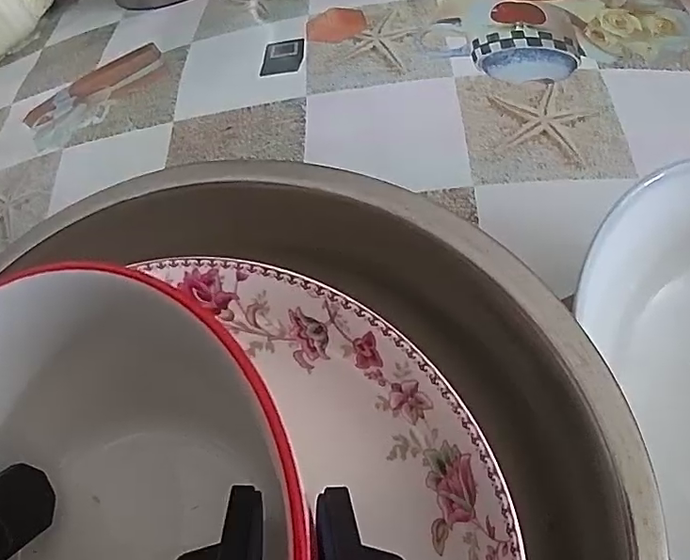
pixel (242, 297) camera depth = 14.7 cm.
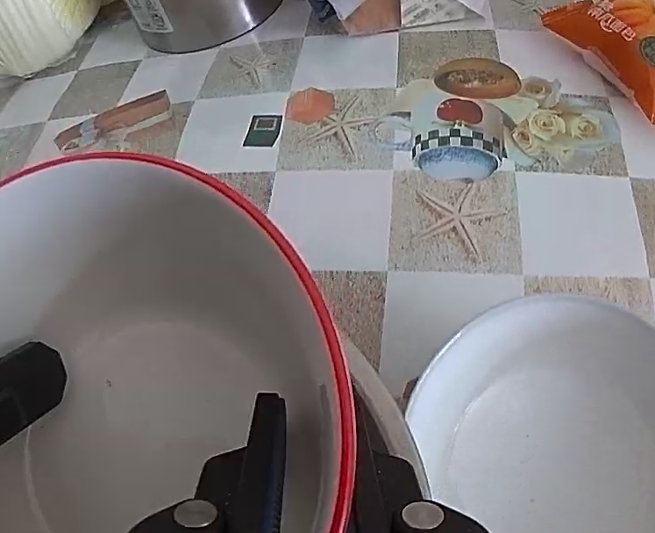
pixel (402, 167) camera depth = 28.7 cm.
